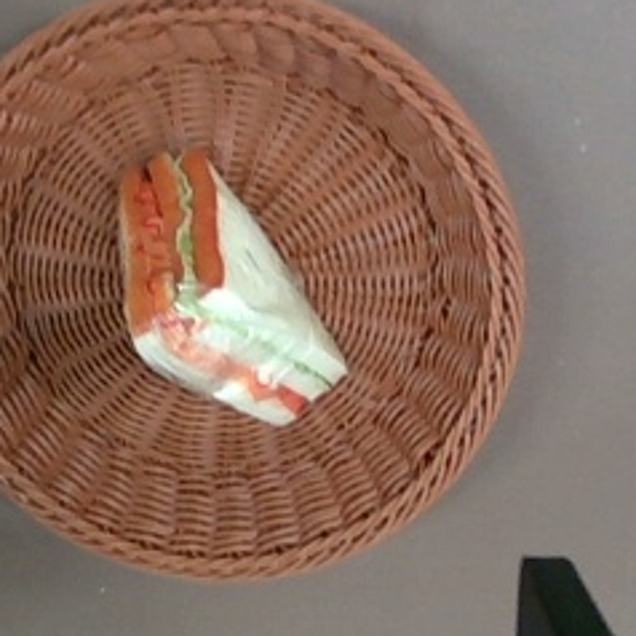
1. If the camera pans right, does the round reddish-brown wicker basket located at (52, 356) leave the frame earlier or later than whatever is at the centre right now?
earlier
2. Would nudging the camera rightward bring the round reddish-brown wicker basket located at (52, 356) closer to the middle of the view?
no
